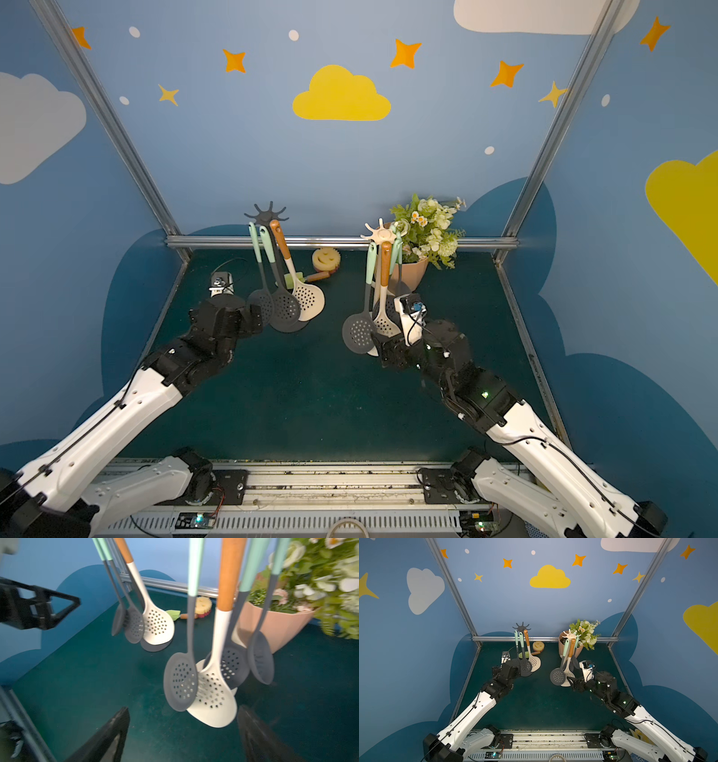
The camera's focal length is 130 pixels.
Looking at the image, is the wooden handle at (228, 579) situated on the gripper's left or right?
right
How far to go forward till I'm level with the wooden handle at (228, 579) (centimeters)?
6.9cm
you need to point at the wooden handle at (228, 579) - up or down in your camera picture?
up
